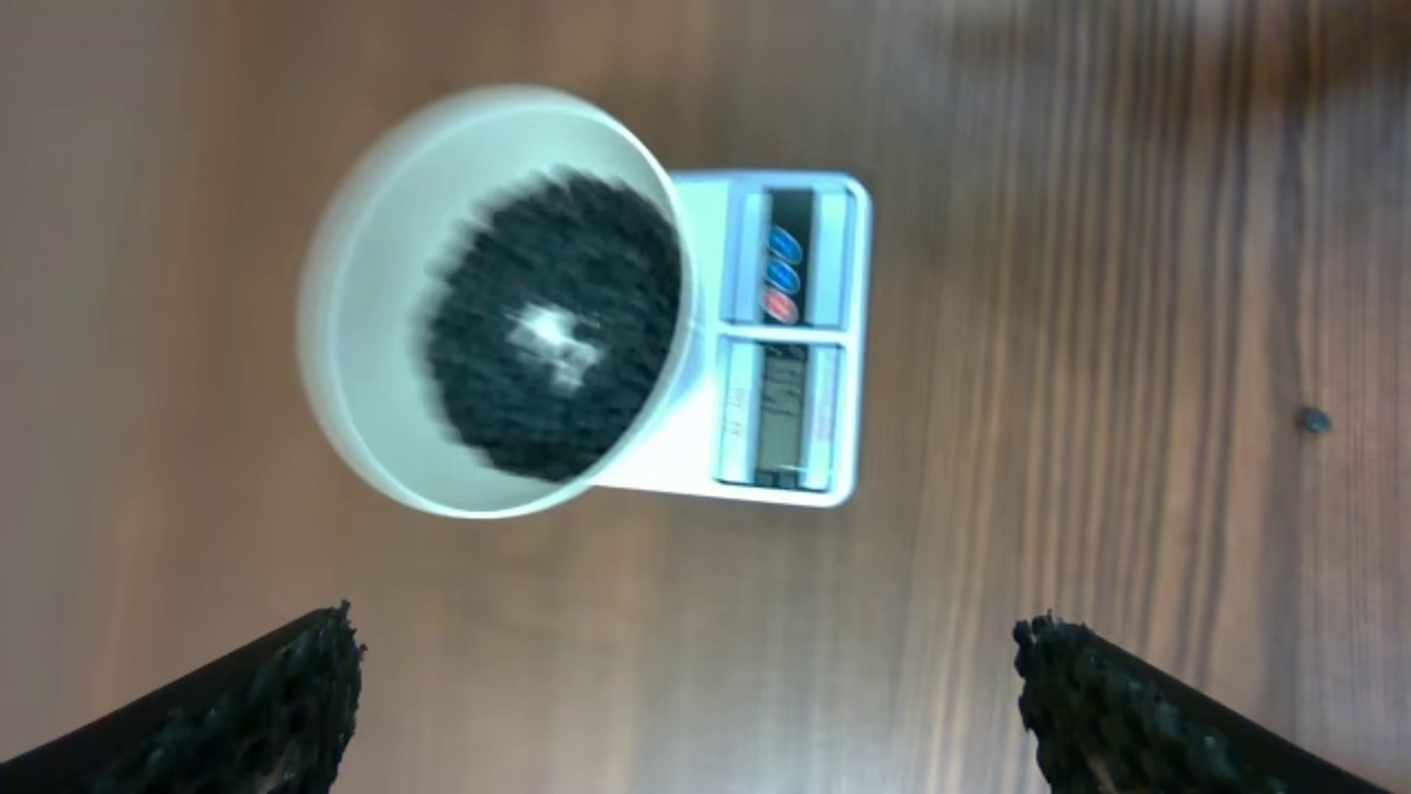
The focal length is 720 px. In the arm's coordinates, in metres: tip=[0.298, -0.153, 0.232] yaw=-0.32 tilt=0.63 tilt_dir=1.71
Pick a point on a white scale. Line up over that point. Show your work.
White scale: pixel (752, 440)
Going straight down, the gripper lands at: (870, 526)
Error right in the picture ≈ -0.050 m
Error up in the picture ≈ 0.038 m
Picture right, in the arm's axes = (cos(yaw), sin(yaw)) = (cos(-0.32), sin(-0.32)) = (0.949, -0.315)
Picture up, in the arm's axes = (-sin(yaw), cos(yaw)) = (0.315, 0.949)
Move = error right · picture right + error up · picture up = -0.050 · (0.949, -0.315) + 0.038 · (0.315, 0.949) = (-0.035, 0.052) m
Target = tip + move = (0.298, -0.153) + (-0.035, 0.052) = (0.263, -0.101) m
Distance to move = √((-0.035)² + 0.052²) = 0.063 m
Lined up already (within 0.02 m)? 0.063 ≥ 0.02, so no
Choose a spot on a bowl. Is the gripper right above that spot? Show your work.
Bowl: pixel (508, 135)
Going straight down, the gripper lands at: (870, 526)
Error right in the picture ≈ -0.139 m
Error up in the picture ≈ 0.164 m
Picture right, in the arm's axes = (cos(yaw), sin(yaw)) = (cos(-0.32), sin(-0.32)) = (0.949, -0.315)
Picture up, in the arm's axes = (-sin(yaw), cos(yaw)) = (0.315, 0.949)
Move = error right · picture right + error up · picture up = -0.139 · (0.949, -0.315) + 0.164 · (0.315, 0.949) = (-0.080, 0.199) m
Target = tip + move = (0.298, -0.153) + (-0.080, 0.199) = (0.218, 0.046) m
Distance to move = √((-0.080)² + 0.199²) = 0.214 m
Lined up (within 0.02 m)? 0.214 ≥ 0.02, so no
